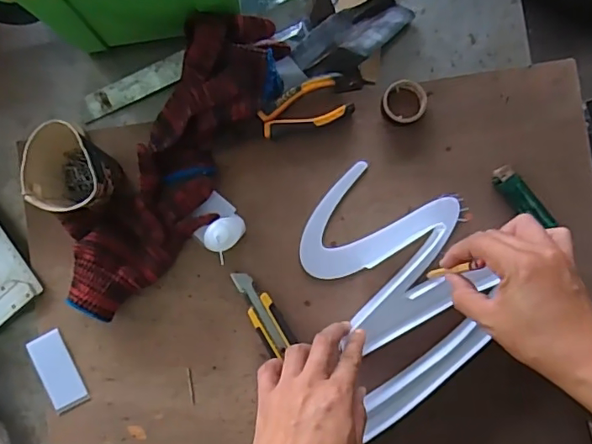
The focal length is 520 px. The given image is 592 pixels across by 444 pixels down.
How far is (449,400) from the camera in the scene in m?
0.541

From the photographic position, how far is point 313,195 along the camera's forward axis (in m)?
0.558

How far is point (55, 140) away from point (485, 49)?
460 millimetres

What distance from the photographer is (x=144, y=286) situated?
0.539m

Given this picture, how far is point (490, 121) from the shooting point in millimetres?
551

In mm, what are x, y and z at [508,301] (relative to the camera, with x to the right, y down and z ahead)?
(164, 61, 414)

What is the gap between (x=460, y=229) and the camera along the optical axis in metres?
0.546

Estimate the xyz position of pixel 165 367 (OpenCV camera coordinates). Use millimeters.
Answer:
(-138, 153, 547)

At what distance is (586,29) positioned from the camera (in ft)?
4.054

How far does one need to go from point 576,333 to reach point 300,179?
0.286 metres

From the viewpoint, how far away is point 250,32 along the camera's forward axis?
1.773 feet

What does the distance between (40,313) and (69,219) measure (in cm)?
11.1

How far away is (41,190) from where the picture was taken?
1.562 feet

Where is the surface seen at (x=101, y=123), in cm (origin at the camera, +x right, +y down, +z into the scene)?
(-21.7, -11.0, 57.4)

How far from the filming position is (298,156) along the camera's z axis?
0.553 m

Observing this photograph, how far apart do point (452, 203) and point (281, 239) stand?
0.591 ft

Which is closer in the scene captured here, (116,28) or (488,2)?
(116,28)

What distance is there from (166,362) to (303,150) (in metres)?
0.265

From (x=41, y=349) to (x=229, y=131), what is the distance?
1.002 ft
